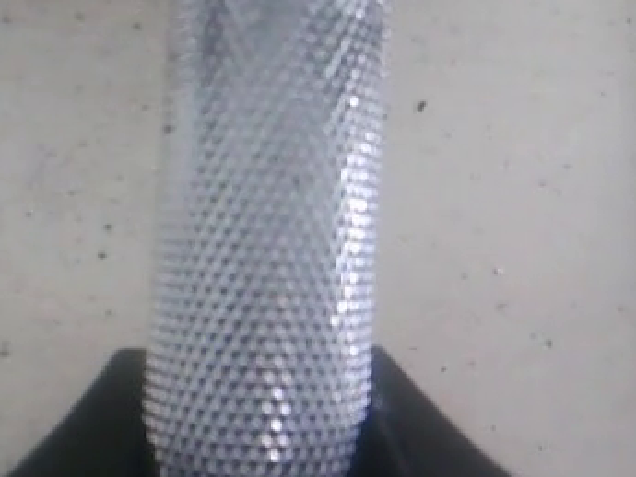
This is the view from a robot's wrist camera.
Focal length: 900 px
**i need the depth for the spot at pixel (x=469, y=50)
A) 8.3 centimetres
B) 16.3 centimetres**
B) 16.3 centimetres

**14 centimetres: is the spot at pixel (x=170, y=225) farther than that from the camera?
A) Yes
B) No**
B) No

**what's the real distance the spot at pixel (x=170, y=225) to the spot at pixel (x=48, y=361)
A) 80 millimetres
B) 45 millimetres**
B) 45 millimetres

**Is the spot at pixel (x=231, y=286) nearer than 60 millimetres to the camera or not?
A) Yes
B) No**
B) No

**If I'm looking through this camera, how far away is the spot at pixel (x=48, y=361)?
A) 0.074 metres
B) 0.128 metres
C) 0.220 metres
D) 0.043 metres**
B) 0.128 metres

